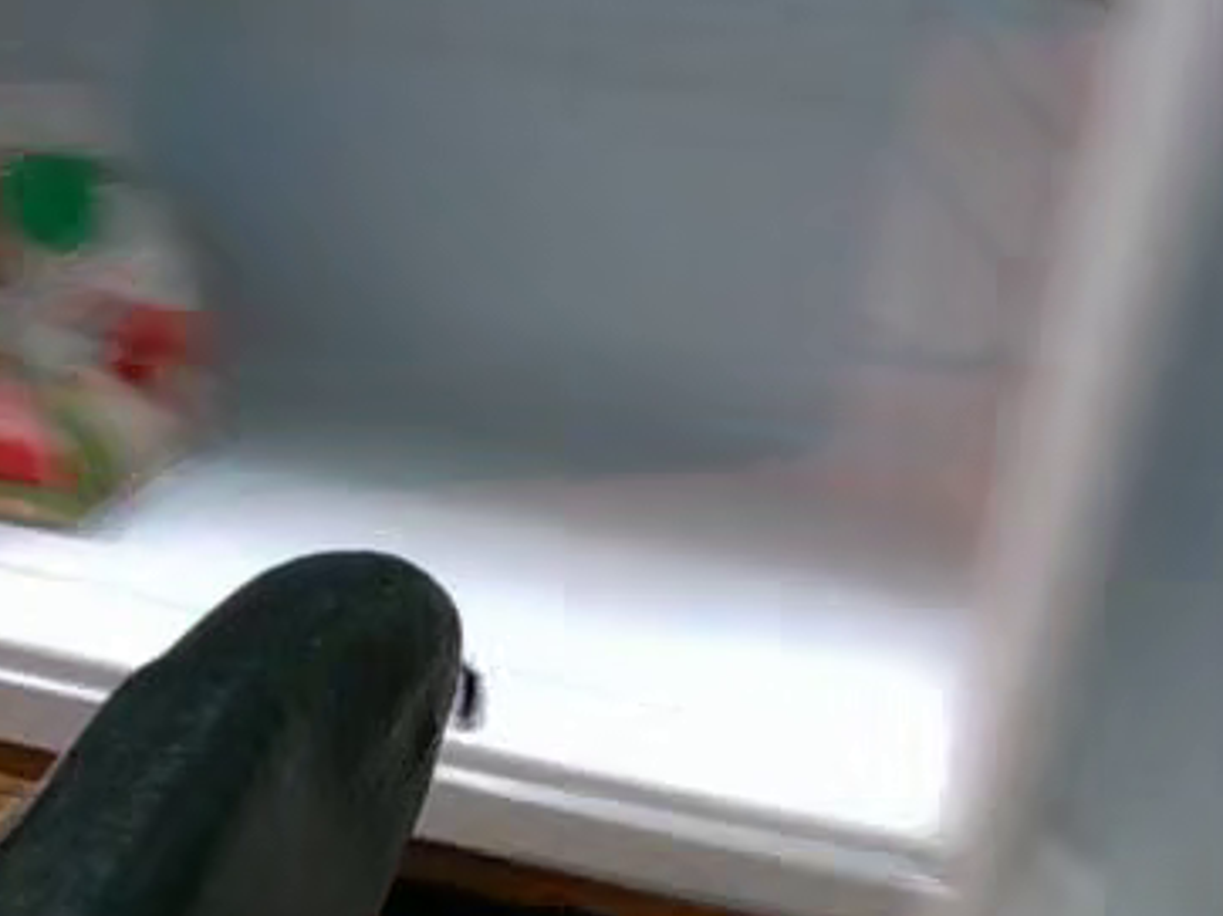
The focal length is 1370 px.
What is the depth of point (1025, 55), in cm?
40.7
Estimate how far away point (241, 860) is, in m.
0.066
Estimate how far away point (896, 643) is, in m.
0.379
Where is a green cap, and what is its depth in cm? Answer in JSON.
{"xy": [48, 190], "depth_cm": 36.6}
